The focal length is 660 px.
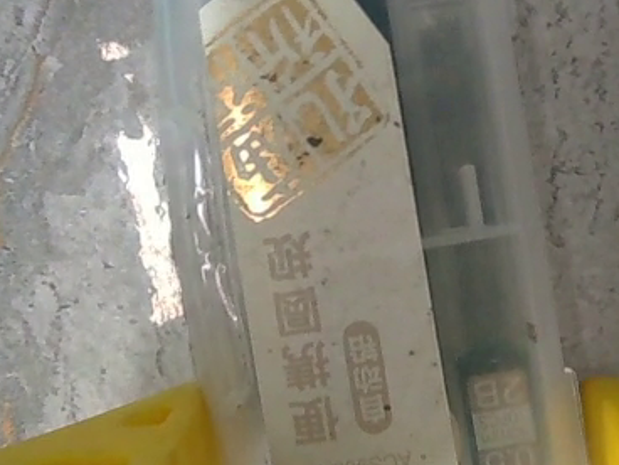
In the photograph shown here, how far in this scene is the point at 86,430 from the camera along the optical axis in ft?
0.27

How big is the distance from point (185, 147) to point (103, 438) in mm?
38

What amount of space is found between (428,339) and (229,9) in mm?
49

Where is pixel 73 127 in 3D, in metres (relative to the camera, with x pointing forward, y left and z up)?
(0.099, 0.034, 0.015)

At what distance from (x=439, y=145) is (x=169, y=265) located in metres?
0.04

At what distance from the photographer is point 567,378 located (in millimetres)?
91

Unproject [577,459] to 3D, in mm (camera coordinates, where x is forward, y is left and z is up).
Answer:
(89, -37, -31)

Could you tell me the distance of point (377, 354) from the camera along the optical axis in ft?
0.28

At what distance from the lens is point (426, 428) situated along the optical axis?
0.278 ft

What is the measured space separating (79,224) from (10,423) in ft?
0.10

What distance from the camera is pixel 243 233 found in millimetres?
85

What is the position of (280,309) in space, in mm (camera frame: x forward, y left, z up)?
(85, 3, -9)

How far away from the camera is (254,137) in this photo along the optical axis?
0.08 meters

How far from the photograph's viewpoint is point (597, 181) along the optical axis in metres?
0.09

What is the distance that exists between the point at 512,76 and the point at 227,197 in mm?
44

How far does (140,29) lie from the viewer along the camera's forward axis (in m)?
0.10

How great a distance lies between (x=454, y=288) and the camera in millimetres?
87

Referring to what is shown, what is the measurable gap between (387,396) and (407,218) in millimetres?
23
